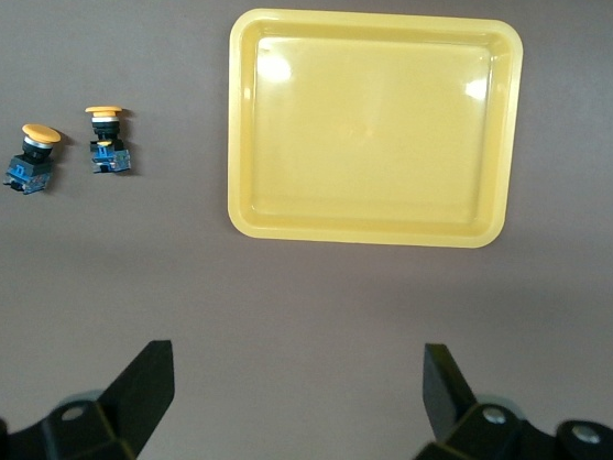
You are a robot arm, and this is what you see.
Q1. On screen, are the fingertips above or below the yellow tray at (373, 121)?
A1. below

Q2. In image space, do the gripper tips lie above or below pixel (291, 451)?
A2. above

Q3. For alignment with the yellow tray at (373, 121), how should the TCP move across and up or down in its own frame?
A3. 2.6 in right; 4.3 in up

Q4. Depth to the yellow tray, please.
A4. 20.5 in

